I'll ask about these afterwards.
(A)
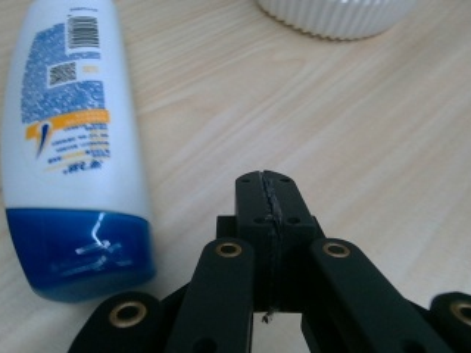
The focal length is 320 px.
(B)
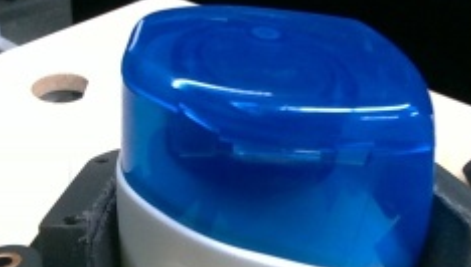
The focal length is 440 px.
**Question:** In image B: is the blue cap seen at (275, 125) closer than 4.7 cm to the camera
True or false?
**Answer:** False

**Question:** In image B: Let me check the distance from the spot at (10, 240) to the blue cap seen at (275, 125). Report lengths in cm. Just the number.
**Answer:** 23.7

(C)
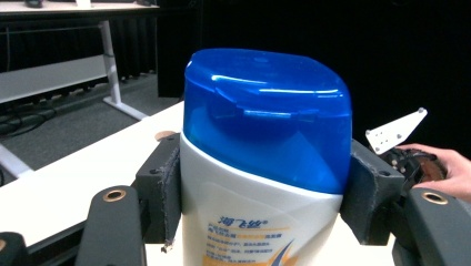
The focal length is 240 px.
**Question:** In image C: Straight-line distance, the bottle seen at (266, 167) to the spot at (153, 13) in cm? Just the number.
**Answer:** 145.8

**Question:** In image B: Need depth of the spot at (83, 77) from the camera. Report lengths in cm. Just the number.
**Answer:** 38.7

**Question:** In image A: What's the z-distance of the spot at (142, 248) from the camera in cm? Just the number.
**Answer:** 12.1

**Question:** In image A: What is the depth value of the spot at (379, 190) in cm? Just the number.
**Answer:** 17.6

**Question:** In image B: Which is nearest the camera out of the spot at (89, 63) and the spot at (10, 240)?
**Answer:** spot at (10, 240)

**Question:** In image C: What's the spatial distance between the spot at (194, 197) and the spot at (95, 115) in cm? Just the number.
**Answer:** 189.6

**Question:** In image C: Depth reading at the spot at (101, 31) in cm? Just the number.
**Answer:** 152.8

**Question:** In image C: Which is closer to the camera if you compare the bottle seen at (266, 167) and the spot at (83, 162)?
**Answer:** bottle seen at (266, 167)

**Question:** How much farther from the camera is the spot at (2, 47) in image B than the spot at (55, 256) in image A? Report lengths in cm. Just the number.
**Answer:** 150.2

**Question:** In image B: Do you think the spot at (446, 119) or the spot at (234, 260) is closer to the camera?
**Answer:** spot at (234, 260)

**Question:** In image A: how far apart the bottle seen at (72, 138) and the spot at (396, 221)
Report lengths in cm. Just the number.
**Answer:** 16.1

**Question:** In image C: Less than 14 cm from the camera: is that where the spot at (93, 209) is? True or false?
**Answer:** True

